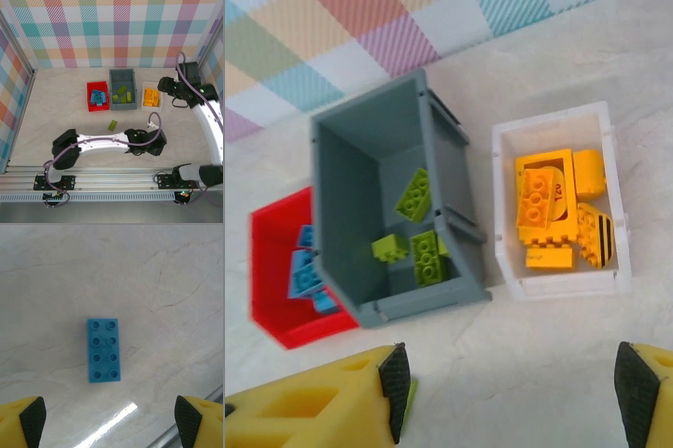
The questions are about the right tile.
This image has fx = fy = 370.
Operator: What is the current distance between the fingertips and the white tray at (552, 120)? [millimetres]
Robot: 313 millimetres.
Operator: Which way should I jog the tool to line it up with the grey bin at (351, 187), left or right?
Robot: Left.
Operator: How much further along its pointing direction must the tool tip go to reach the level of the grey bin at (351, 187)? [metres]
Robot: 0.356 metres.
